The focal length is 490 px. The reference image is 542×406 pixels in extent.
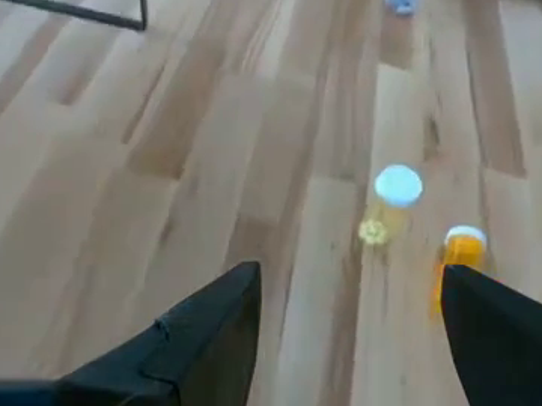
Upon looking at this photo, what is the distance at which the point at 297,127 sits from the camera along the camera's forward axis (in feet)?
1.267

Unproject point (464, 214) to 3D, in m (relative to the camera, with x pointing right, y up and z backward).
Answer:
(0.146, -0.008, -0.356)

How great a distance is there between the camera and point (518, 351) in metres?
0.072

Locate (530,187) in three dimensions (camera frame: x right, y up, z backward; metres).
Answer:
(0.211, 0.013, -0.377)

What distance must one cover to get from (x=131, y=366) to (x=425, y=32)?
0.488 meters

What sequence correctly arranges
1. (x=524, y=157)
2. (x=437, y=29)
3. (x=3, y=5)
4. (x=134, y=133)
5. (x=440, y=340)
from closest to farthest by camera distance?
(x=440, y=340) < (x=134, y=133) < (x=524, y=157) < (x=3, y=5) < (x=437, y=29)

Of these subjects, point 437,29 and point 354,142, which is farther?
point 437,29

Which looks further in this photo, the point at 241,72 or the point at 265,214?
the point at 241,72

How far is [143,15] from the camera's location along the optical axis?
1.382 ft

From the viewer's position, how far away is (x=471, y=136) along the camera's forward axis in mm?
402

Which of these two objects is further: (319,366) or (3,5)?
(3,5)

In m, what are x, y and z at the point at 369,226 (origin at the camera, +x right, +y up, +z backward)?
(0.069, -0.016, -0.334)

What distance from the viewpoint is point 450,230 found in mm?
335

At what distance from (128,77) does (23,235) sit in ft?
0.493

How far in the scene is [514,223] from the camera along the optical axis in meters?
0.356

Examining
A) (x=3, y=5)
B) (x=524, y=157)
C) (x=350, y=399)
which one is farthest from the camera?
(x=3, y=5)

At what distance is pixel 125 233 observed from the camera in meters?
0.320

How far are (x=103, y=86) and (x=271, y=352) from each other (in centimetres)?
24.1

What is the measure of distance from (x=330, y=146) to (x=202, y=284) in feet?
0.487

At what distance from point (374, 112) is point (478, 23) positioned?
0.651 ft

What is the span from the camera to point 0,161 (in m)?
0.339

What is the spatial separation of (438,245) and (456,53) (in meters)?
0.227

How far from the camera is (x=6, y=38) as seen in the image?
15.90 inches
